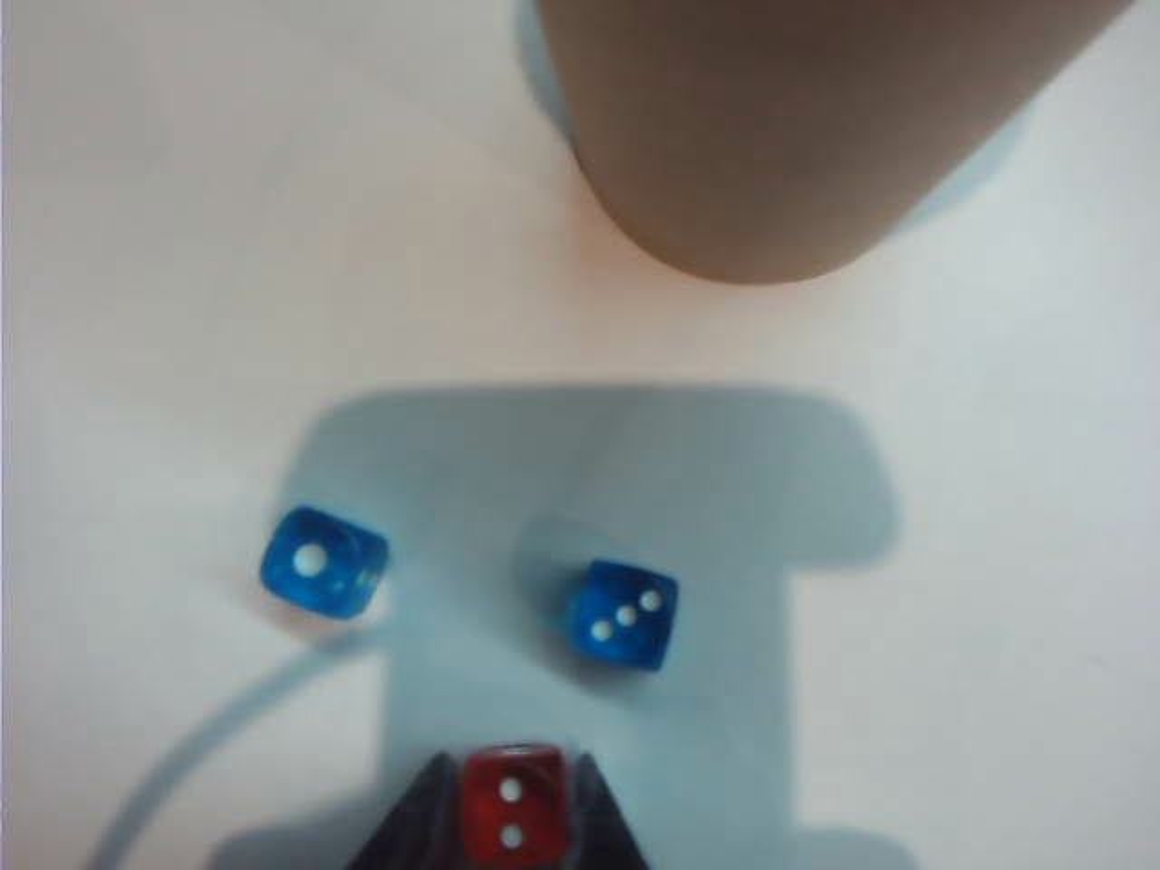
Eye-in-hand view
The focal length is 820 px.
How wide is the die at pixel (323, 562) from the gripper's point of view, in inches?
0.6 in
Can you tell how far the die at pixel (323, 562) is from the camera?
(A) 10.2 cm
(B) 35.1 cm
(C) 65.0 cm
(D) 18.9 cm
(A)
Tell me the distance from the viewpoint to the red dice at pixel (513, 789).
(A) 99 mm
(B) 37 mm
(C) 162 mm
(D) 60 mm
(A)
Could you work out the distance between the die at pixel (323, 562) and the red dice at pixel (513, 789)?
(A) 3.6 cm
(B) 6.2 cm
(A)
